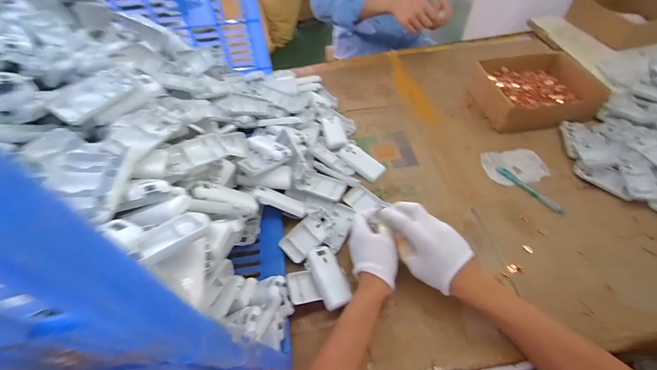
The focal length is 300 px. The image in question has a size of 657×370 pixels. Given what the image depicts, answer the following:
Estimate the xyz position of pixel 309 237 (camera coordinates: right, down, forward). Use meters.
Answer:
(-0.031, 0.086, 0.485)

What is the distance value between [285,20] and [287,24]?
0.022 m

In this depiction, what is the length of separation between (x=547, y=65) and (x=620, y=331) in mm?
543

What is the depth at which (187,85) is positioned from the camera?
587 mm

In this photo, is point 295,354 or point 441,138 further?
point 441,138

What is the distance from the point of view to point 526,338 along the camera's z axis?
1.233 ft

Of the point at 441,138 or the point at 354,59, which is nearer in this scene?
the point at 441,138

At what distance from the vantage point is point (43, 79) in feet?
1.270

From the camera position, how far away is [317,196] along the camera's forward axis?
541 mm

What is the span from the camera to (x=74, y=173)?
313mm

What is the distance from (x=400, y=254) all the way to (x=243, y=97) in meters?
0.451

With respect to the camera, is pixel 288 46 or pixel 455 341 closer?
pixel 455 341

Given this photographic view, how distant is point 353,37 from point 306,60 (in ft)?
4.220

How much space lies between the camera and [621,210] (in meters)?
0.503

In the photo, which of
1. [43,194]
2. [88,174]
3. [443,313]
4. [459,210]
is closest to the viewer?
[43,194]

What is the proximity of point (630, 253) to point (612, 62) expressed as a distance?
0.475 metres

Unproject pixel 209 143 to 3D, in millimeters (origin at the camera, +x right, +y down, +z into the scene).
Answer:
(-175, -61, 436)

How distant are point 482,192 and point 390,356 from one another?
0.334m

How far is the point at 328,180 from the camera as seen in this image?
0.549m

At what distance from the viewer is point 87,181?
0.309 metres

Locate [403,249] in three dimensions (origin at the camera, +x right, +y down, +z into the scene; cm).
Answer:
(10.7, 9.2, 42.4)

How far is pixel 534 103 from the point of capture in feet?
2.163

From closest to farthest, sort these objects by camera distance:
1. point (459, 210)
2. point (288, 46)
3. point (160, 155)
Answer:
point (160, 155), point (459, 210), point (288, 46)
